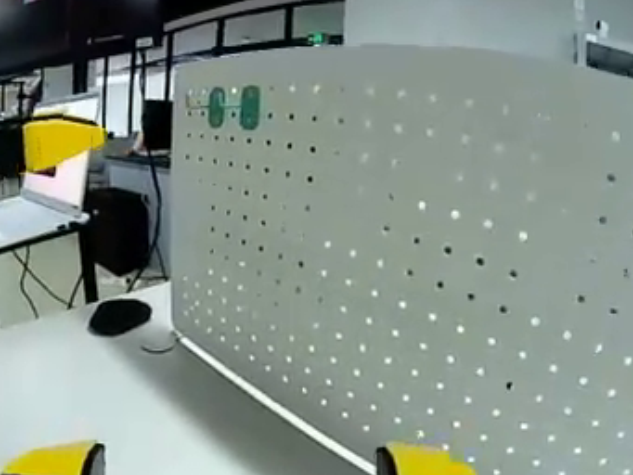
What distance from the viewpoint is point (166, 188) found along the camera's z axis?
2.418m

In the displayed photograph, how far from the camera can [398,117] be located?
0.896 ft

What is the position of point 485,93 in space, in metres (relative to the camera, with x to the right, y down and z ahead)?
(0.115, -0.094, 0.231)

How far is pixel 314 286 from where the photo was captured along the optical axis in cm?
34.7

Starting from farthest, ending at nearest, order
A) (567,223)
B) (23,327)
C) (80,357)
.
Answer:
(23,327)
(80,357)
(567,223)

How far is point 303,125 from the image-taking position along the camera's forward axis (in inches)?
12.82

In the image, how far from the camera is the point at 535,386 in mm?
233

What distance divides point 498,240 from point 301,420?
0.270 meters

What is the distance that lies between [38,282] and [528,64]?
9.252 feet

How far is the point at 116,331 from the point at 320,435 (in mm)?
322

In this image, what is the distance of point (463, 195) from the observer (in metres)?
0.254

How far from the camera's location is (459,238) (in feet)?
0.853

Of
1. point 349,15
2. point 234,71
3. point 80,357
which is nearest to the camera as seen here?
point 234,71

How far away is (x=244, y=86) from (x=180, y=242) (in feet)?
0.707

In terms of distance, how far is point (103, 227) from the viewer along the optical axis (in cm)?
237.9

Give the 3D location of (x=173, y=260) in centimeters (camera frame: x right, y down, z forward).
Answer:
(-18.5, 3.0, 48.6)

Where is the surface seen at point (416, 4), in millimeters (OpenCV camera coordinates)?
(829, -1708, 2489)

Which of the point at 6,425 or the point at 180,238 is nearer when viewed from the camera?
the point at 6,425

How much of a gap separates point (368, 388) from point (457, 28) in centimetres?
282.0

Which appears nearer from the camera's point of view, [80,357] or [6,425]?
[6,425]

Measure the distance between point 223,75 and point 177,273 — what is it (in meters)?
0.260

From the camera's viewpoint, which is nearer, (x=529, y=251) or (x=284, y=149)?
(x=529, y=251)

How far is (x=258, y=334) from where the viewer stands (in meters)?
0.403
